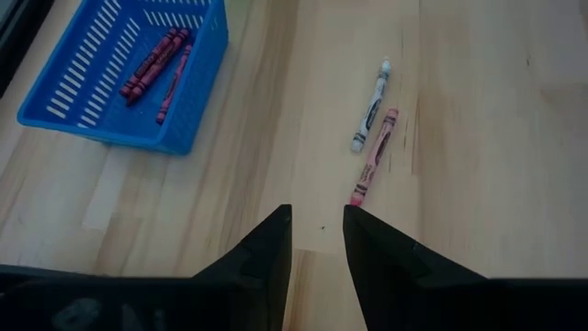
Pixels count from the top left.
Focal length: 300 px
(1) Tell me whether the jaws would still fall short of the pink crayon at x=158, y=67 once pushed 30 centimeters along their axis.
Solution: nope
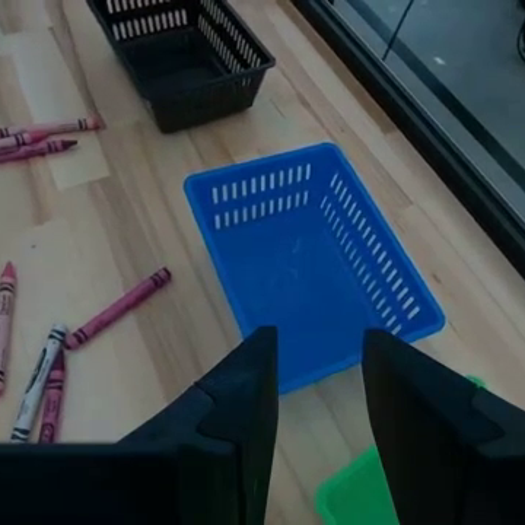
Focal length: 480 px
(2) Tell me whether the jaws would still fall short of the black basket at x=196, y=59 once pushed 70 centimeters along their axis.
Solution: nope
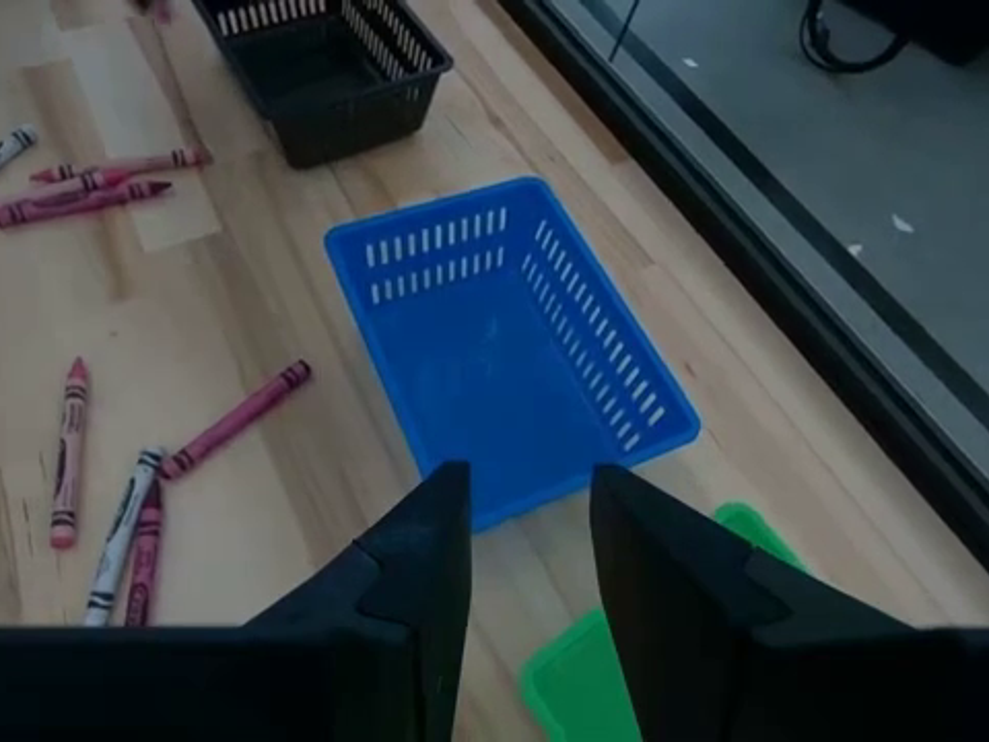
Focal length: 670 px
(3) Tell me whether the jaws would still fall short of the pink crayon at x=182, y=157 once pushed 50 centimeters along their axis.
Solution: nope
